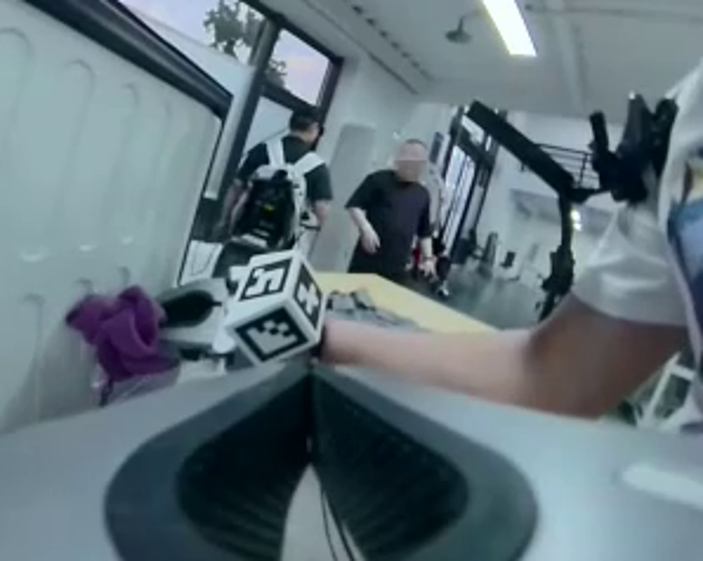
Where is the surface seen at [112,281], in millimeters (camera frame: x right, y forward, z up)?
(-238, 314, -10)

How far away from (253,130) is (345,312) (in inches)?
86.17

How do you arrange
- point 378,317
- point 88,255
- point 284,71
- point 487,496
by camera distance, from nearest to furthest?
point 487,496, point 88,255, point 378,317, point 284,71

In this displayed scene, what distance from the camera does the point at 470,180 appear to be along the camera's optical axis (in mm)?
4242

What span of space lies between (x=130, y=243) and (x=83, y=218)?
0.08 metres

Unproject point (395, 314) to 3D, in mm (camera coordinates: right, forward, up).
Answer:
(144, 1205, -114)

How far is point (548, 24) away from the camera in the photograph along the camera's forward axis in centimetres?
195.8

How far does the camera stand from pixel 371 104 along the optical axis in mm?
3157

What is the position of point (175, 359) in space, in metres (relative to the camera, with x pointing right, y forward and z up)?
(-0.176, 0.344, -0.087)

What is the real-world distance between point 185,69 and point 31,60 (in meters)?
0.17

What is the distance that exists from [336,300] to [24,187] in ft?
3.24

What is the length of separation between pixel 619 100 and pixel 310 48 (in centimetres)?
285.8

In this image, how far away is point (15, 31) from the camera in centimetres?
10.8

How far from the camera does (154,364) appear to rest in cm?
34.9

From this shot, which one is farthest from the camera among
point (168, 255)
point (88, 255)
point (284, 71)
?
point (284, 71)

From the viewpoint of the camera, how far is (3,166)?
145 mm

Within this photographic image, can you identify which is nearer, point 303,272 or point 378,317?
point 303,272

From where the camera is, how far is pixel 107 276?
0.992 feet

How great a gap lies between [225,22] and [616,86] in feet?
10.65

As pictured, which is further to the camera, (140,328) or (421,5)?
(421,5)

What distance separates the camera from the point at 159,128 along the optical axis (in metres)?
0.29

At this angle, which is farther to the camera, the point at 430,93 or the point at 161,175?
the point at 430,93

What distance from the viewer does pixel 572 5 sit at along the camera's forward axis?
1662 millimetres
